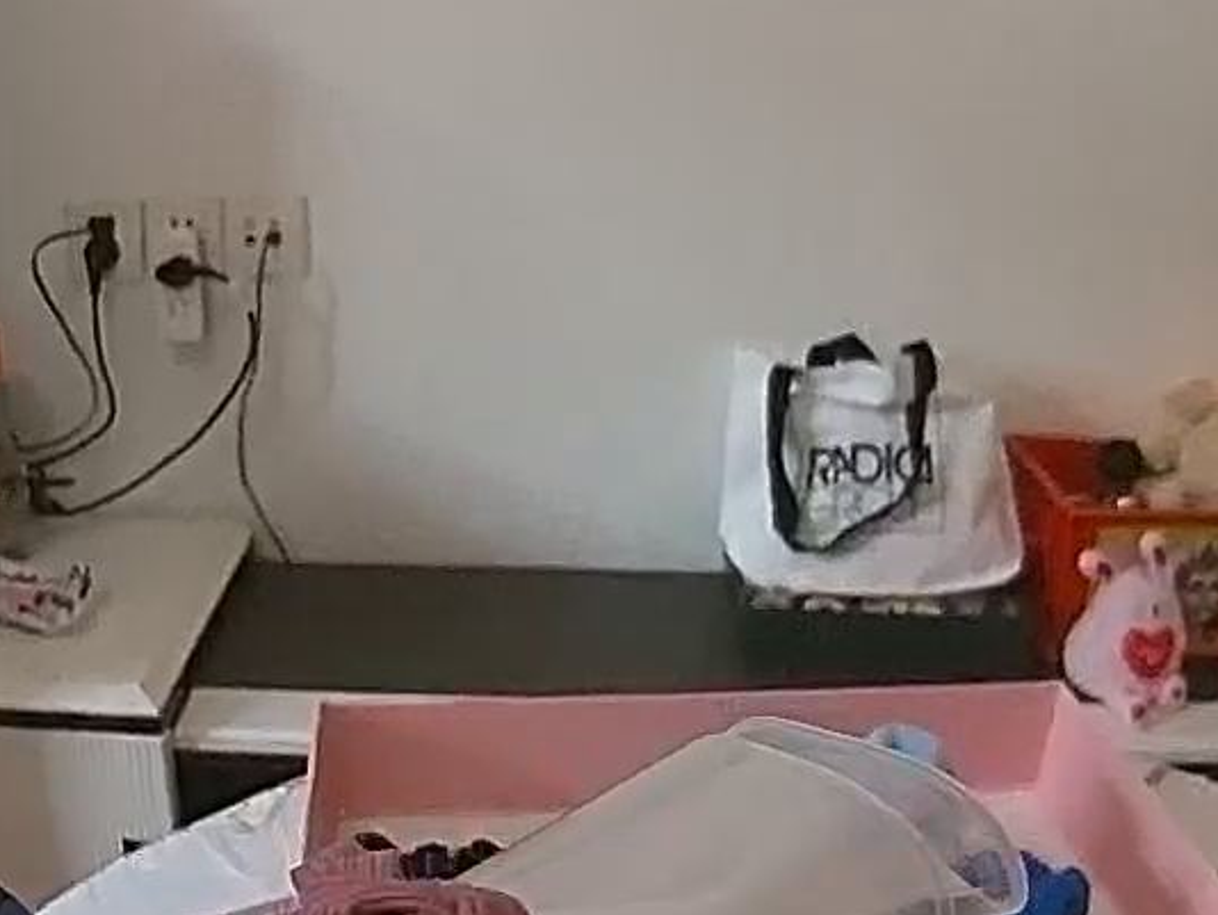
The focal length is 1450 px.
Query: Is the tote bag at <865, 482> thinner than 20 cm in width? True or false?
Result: false
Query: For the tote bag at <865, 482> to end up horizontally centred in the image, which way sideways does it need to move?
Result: left
